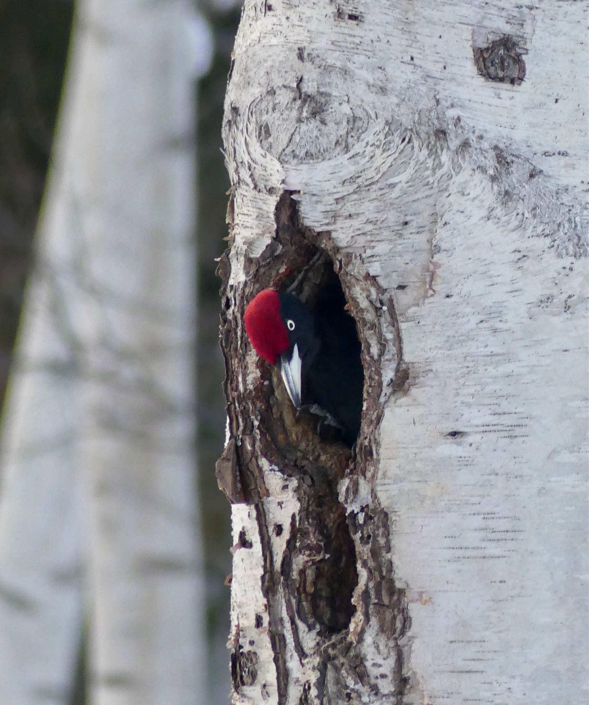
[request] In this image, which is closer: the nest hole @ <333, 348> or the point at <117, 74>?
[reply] I'd say the nest hole @ <333, 348>.
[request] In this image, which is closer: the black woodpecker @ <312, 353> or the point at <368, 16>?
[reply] I'd say the point at <368, 16>.
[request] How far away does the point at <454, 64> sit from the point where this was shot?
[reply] Close to 64.6 cm.
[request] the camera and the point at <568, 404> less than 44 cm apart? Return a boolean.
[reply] false
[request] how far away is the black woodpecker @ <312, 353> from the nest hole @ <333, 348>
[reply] They're about 6.2 cm apart.
